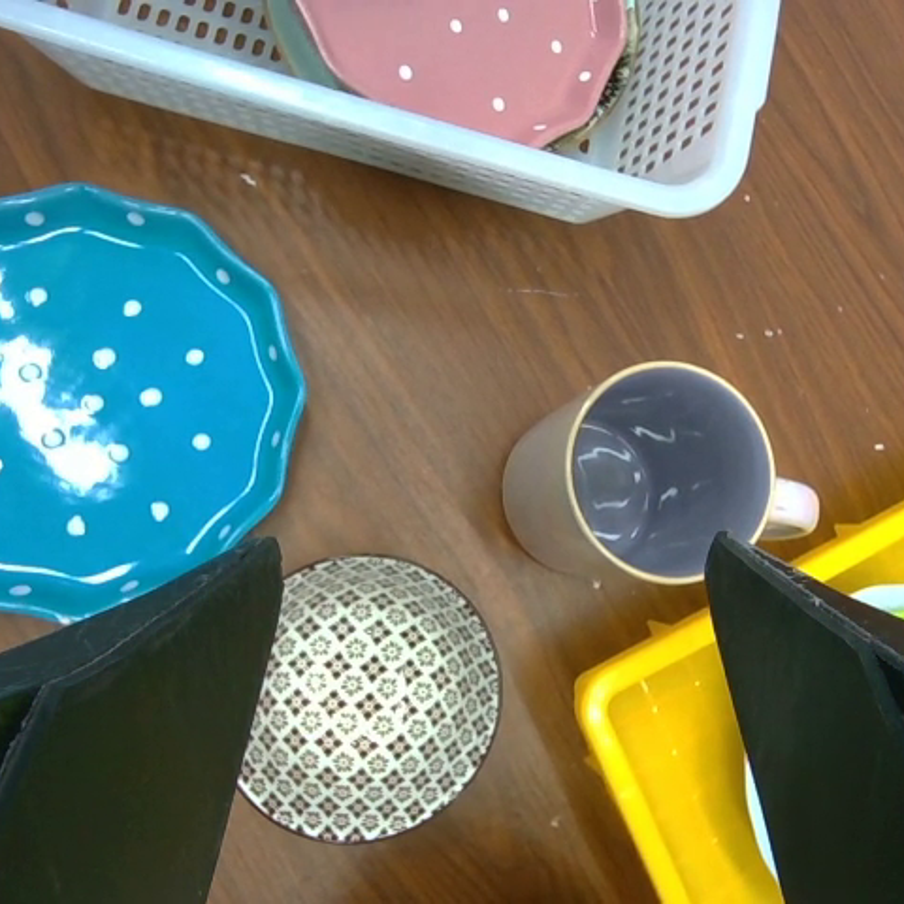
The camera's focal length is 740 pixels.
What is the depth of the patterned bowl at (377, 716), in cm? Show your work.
Physical size ≈ 11.4 cm
Edge pixels: (347, 842), (412, 563)
Size in the image = √((412 - 347)² + (842 - 563)²) = 286 px
Distance = focal length · physical size / size in the image = 740 · 11.4 / 286 = 29.5 cm
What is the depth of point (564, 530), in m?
0.30
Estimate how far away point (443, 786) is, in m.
0.31
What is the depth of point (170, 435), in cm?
34.8
